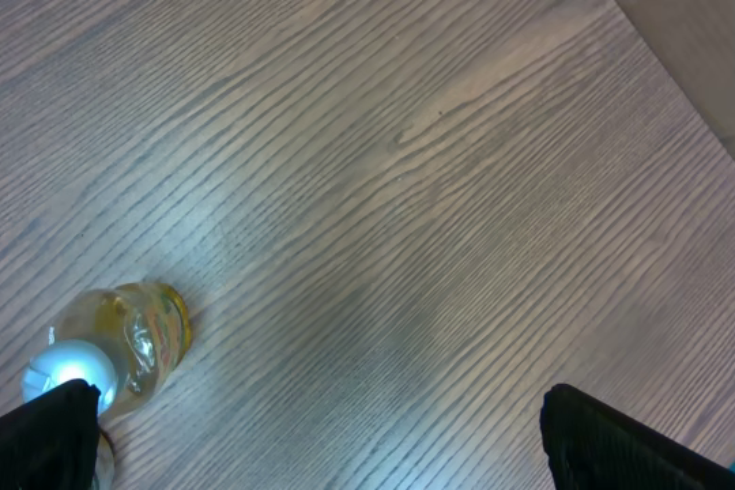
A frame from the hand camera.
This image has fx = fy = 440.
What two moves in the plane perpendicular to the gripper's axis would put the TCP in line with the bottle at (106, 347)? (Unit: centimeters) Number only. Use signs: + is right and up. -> -8.9, -3.9
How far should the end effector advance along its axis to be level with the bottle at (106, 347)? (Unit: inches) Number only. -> 2.7
